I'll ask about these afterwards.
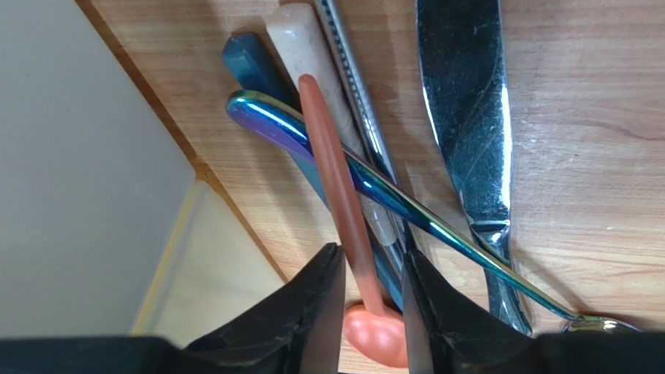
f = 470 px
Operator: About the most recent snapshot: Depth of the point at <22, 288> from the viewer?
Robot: About 8.2 centimetres.
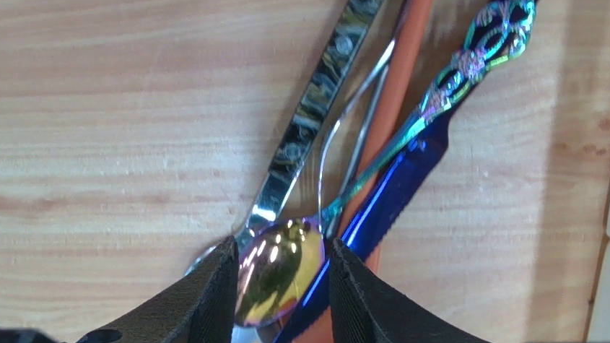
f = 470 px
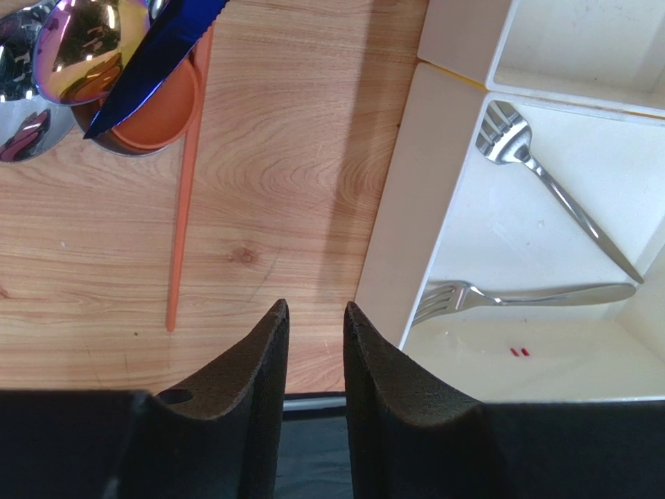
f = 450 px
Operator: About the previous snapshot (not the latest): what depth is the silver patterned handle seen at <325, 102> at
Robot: Maybe 18.8 centimetres.
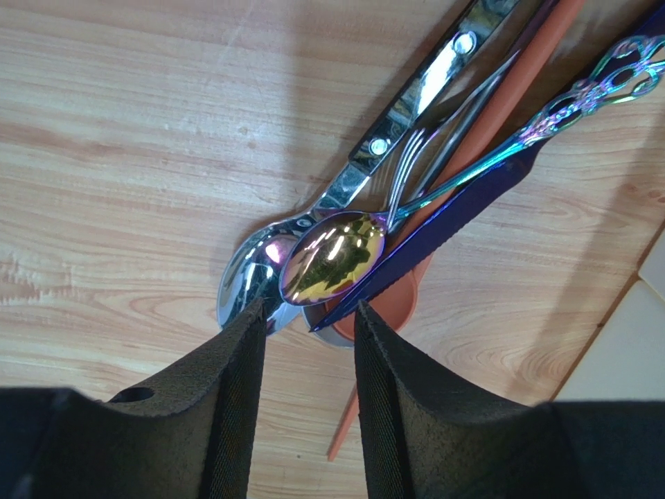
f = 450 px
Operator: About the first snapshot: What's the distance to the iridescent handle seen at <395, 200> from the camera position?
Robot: Roughly 11.6 centimetres from the viewpoint.
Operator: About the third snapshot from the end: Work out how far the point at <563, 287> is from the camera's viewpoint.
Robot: Approximately 21.5 centimetres.
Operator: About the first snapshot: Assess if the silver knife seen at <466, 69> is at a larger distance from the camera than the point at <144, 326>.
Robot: No
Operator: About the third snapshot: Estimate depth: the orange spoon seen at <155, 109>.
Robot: It's roughly 19.2 centimetres from the lens.
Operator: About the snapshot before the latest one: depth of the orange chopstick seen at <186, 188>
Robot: That's 22.7 centimetres.
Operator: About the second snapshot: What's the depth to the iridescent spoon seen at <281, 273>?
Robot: About 19.4 centimetres from the camera.
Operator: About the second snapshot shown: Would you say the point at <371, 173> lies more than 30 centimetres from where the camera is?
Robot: No
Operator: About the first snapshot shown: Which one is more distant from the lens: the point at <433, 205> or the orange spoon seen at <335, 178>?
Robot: I'd go with the point at <433, 205>.
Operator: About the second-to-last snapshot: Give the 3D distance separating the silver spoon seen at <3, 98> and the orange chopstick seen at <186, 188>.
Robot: About 8.3 centimetres apart.
